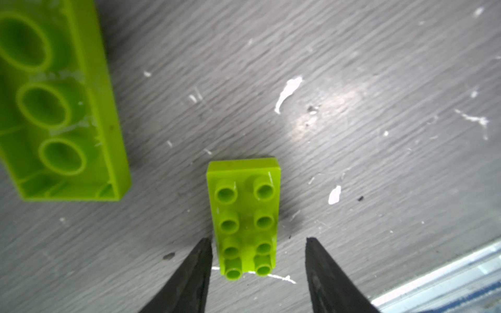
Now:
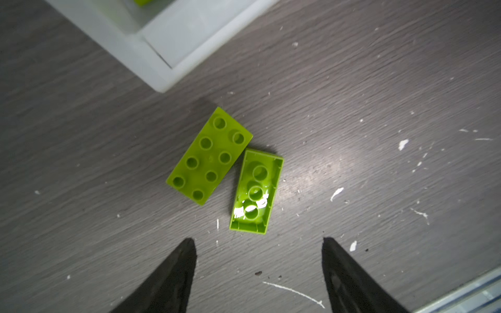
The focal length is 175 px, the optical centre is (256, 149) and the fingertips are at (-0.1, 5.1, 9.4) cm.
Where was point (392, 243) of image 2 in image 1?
[409, 181]
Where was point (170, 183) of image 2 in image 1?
out of view
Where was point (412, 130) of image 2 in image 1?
out of view
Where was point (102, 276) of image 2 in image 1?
out of view
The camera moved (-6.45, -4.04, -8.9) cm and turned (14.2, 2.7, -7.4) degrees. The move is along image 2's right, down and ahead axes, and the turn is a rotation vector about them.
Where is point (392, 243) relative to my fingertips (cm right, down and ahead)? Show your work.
Match in image 1: (409, 181)
Lens distortion: small
Corrected for the turn = (409, 181) rotated by (-14.2, -2.7, 7.4) degrees = (400, 247)
Disparity in x = 400 - 392 = 8 px, too small to triangulate
Depth ≈ 18.4 cm
Right of the camera ≈ 14.3 cm
Down from the camera ≈ 9.3 cm
Offset = (right, down, depth) - fingertips = (14.3, 9.3, 18.4) - (-0.1, 5.1, 9.4) = (14.4, 4.2, 9.0) cm
If I closed now, would that point be between the fingertips? no
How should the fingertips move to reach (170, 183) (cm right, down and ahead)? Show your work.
Match in image 1: out of view, so can't triangulate
Depth ≈ 12.4 cm
Right of the camera = (x - centre x) * depth / focal length = (170 - 256) * 12.4 / 175 = -6.1 cm
Down from the camera = (y - centre y) * depth / focal length = (183 - 149) * 12.4 / 175 = 2.4 cm
Offset = (right, down, depth) - fingertips = (-6.1, 2.4, 12.4) - (-0.1, 5.1, 9.4) = (-6.0, -2.7, 3.0) cm
If I closed now, would that point be between the fingertips? no
